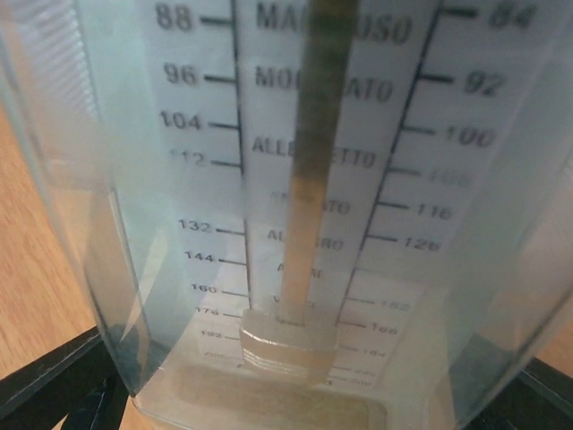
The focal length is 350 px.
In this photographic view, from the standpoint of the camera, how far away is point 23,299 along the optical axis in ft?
0.554

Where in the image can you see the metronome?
(295, 179)

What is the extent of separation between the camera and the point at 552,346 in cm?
16.2

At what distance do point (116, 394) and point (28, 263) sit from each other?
0.133 m

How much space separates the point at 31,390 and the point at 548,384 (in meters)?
0.087

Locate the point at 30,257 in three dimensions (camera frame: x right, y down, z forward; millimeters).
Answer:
(-132, 23, 182)

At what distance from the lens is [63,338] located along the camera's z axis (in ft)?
0.523

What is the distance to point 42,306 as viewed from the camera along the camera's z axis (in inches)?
6.58

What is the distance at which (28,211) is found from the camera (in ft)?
0.648

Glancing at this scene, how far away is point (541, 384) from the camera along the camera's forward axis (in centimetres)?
5.9

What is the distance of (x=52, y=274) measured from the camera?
0.579 feet

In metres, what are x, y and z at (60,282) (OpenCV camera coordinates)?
(-0.112, 0.035, 0.174)

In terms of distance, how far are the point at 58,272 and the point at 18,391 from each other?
13.9 cm

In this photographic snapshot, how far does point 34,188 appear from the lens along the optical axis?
207mm
